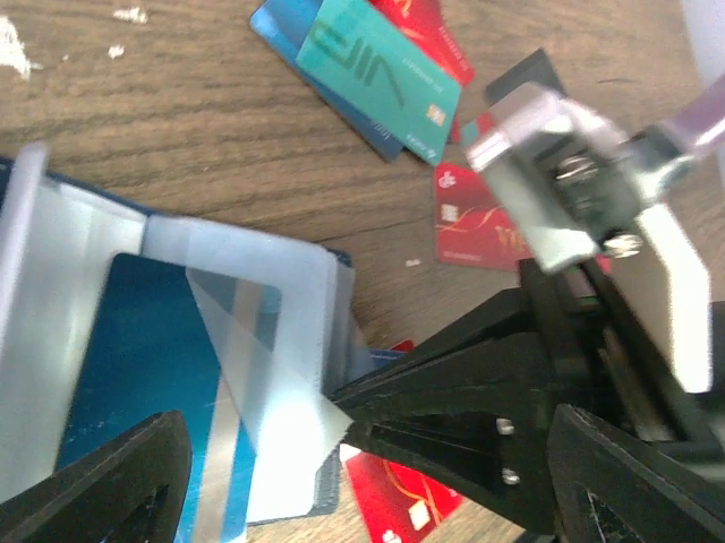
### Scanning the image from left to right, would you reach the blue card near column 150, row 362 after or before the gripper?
before

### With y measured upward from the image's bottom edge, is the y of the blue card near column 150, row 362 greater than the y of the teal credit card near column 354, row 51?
no

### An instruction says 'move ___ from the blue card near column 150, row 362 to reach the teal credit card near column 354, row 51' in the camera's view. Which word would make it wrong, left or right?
left

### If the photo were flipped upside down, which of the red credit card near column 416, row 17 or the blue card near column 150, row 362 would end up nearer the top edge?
the blue card

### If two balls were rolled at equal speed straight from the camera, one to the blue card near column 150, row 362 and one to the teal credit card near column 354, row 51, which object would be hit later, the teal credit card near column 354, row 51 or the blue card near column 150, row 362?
the teal credit card

